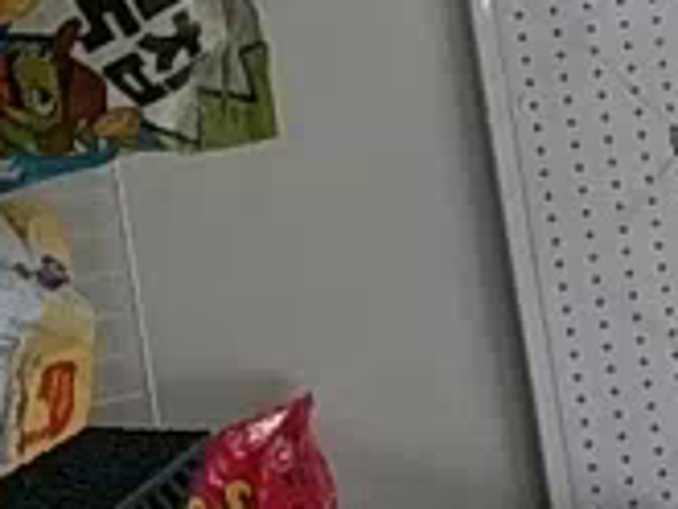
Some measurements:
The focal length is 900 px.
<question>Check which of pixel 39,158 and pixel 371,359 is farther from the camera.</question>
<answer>pixel 371,359</answer>
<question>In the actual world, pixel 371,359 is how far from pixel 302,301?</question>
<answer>62 mm</answer>
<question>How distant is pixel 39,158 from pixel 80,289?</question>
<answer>156 mm</answer>
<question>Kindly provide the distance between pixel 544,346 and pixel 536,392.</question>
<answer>32 mm</answer>
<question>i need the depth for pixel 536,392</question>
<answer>620 mm</answer>
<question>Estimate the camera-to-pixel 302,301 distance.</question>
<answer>635 mm</answer>
